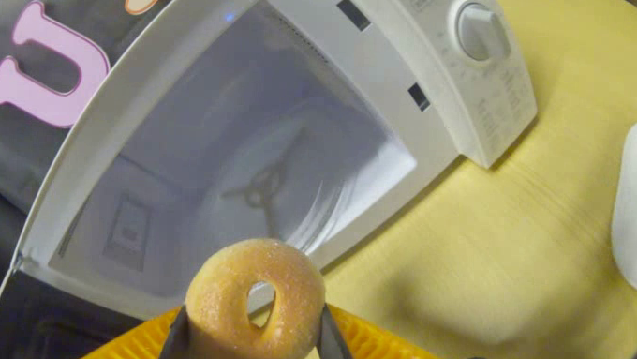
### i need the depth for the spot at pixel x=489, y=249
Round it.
I'd estimate 20 cm.

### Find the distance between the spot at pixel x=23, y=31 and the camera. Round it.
Depth: 30 cm.

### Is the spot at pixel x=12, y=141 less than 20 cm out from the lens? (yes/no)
no

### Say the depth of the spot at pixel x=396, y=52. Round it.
Estimated at 17 cm.

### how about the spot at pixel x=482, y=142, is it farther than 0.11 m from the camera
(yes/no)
yes

